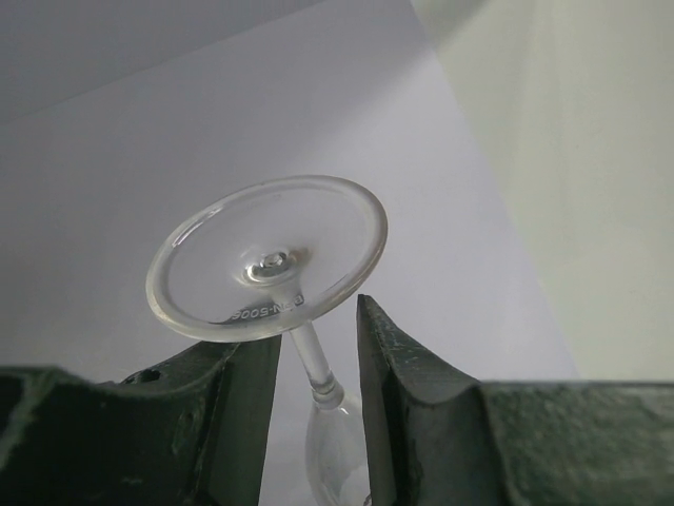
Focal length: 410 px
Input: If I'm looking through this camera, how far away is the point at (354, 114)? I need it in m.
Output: I'd estimate 0.694 metres.
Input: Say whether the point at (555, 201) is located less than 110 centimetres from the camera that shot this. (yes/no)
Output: yes
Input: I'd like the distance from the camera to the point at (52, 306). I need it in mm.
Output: Depth: 617 millimetres.
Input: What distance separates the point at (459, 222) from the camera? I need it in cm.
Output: The point at (459, 222) sits about 67.7 centimetres away.
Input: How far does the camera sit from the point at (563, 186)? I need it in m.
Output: About 0.726 metres.
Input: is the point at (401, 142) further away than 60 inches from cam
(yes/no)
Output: no
